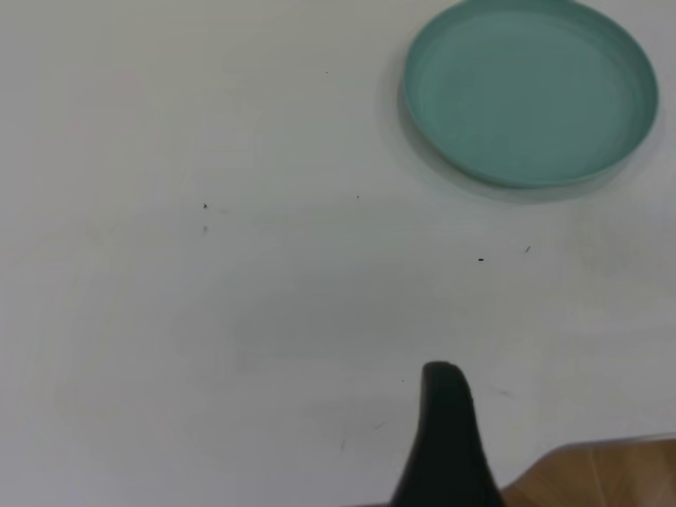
I need to know which of the spot at (55, 48) and the spot at (68, 352) is farther from the camera.
That would be the spot at (55, 48).

How far does the bare table @ (212, 317) lie from the point of view of this shot? Write "unknown" for anything that's not in the picture.
Roughly 455 mm.

Range to the spot at (169, 491)?
Somewhere near 404 mm.

